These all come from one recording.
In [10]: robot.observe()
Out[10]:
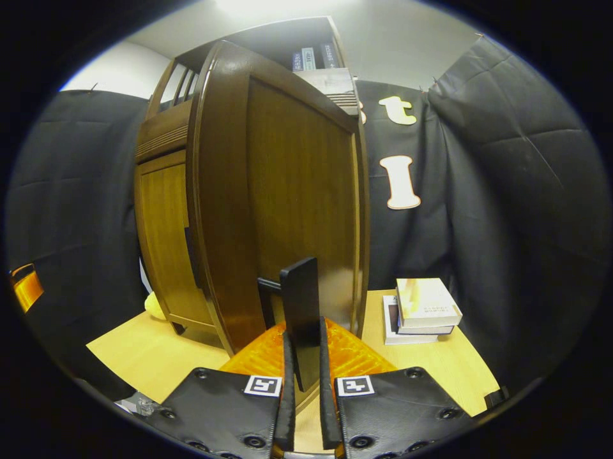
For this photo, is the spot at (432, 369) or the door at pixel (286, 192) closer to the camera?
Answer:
the door at pixel (286, 192)
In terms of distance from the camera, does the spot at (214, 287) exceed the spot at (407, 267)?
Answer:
nope
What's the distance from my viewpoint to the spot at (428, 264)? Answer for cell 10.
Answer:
approximately 99.0 centimeters
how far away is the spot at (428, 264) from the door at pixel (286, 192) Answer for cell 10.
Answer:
approximately 110.8 centimeters
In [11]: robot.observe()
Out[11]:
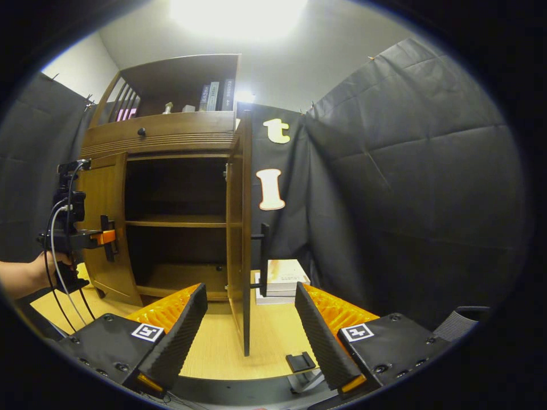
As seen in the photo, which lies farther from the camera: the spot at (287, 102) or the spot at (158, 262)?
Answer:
the spot at (287, 102)
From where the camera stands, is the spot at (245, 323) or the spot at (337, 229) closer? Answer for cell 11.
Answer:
the spot at (245, 323)
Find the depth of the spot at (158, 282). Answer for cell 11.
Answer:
approximately 56.3 centimeters
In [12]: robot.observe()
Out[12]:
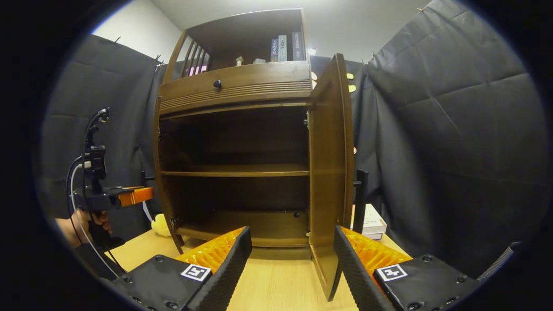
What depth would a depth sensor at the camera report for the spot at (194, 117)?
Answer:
approximately 55.5 centimeters
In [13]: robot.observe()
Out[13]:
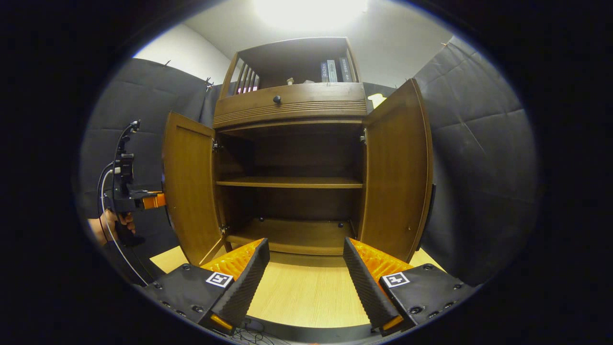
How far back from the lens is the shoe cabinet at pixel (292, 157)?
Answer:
approximately 80.4 centimeters
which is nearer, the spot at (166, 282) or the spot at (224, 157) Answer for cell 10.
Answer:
the spot at (224, 157)
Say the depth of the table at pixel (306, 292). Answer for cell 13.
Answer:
approximately 36.7 centimeters
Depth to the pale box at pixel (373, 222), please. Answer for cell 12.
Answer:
approximately 56.0 centimeters
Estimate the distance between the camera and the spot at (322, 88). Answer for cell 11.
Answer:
approximately 127.5 centimeters
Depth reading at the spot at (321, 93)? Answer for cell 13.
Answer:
approximately 43.4 centimeters
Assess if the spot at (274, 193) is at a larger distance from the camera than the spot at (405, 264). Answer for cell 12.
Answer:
yep
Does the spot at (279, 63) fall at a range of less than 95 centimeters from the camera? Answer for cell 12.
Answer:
yep
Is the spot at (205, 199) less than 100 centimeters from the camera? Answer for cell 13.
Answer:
yep
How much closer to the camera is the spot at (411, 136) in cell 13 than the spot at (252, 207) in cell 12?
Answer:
71.2 centimeters
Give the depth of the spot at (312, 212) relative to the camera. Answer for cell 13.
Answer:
approximately 87.0 centimeters
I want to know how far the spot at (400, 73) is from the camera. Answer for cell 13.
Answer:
approximately 100.4 centimeters
